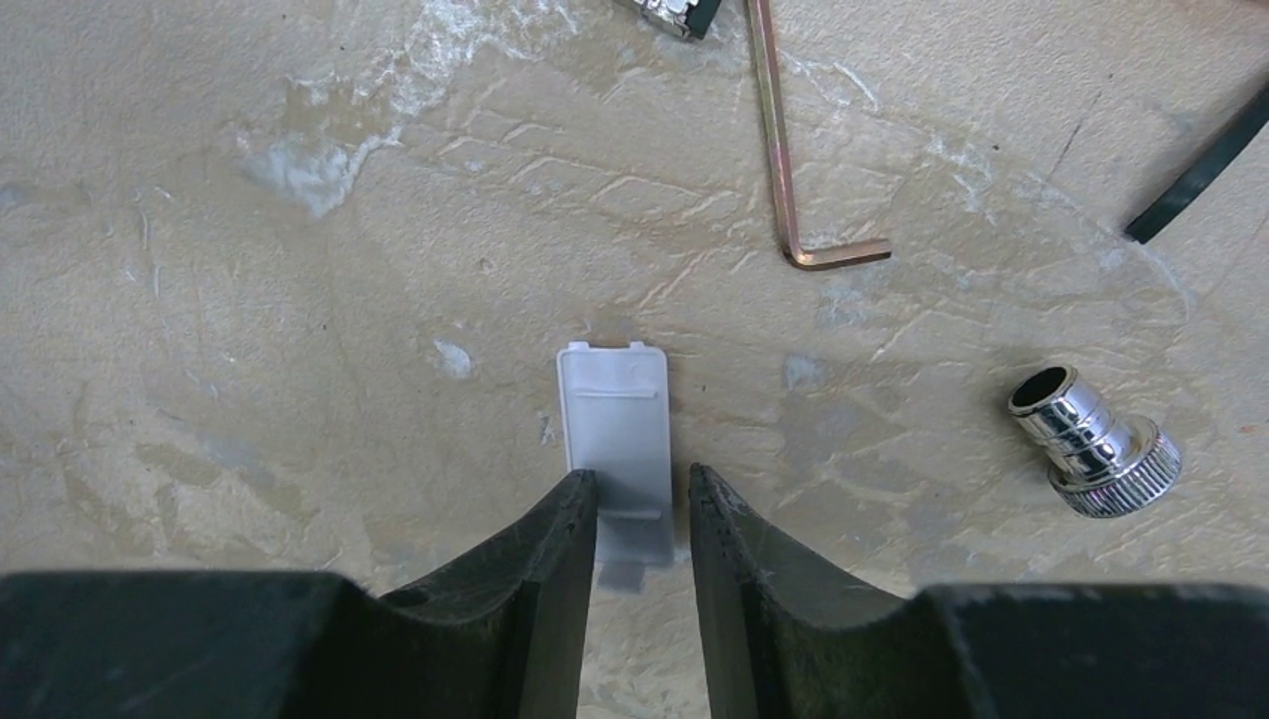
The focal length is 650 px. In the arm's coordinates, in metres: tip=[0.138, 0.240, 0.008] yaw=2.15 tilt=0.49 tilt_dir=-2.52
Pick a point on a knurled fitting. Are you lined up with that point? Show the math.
Knurled fitting: at (1112, 453)
Where the gripper would land: (638, 478)
Gap right in the picture ≈ 0.097 m
Gap up in the picture ≈ 0.014 m
Picture right, in the arm's axes = (cos(yaw), sin(yaw)) = (cos(2.15), sin(2.15)) = (-0.547, 0.837)
Picture up, in the arm's axes = (-sin(yaw), cos(yaw)) = (-0.837, -0.547)
Move = gap right × picture right + gap up × picture up = 0.097 × (-0.547, 0.837) + 0.014 × (-0.837, -0.547) = (-0.065, 0.074) m
New position = tip + move = (0.138, 0.240) + (-0.065, 0.074) = (0.073, 0.314) m
Length of the move = √((-0.065)² + 0.074²) = 0.098 m
Lined up (within 0.02 m)? 0.098 ≥ 0.02, so no
